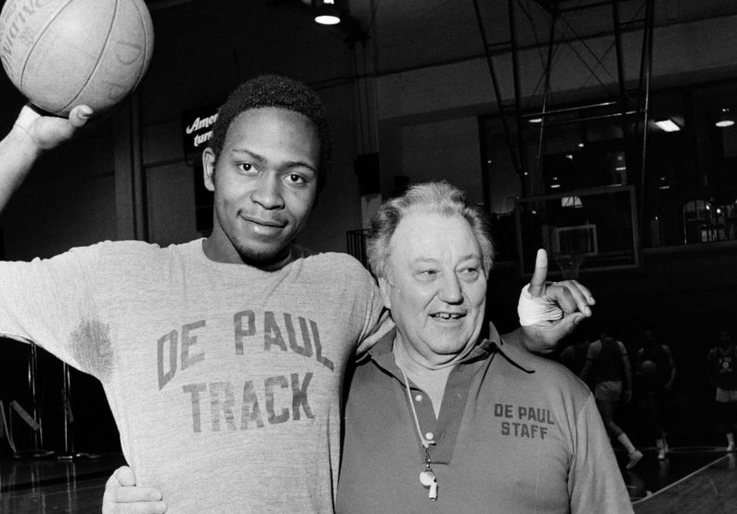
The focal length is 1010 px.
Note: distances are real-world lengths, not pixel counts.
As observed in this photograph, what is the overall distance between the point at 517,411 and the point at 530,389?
1.7 inches

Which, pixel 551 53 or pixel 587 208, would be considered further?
pixel 551 53

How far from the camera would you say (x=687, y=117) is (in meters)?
15.0

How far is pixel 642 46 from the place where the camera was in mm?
12875

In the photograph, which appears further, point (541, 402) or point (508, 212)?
point (508, 212)

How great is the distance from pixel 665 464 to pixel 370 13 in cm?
791

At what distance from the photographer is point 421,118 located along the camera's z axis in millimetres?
15516

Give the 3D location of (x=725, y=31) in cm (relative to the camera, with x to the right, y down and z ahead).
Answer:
(478, -303, 1385)

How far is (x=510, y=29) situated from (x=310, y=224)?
408cm

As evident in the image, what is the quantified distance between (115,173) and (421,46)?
18.1 feet

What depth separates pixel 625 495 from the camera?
1513 millimetres

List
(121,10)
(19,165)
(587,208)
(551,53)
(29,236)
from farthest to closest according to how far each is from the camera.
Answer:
(29,236) > (551,53) > (587,208) > (121,10) > (19,165)

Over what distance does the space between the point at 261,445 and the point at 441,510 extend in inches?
11.2

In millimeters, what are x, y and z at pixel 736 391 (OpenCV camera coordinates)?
(4476, 1648, 12400)

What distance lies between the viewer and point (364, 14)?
15494 millimetres

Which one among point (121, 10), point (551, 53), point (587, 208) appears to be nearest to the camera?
point (121, 10)

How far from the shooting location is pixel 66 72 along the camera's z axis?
1.65 m

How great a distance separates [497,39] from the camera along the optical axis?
1479cm

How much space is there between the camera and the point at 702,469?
11.0 metres

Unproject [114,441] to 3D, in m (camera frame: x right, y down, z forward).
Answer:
(-4.13, 3.00, 16.14)

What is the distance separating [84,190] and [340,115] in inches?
188

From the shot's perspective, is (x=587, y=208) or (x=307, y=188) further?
(x=587, y=208)

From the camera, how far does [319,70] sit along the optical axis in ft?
51.3
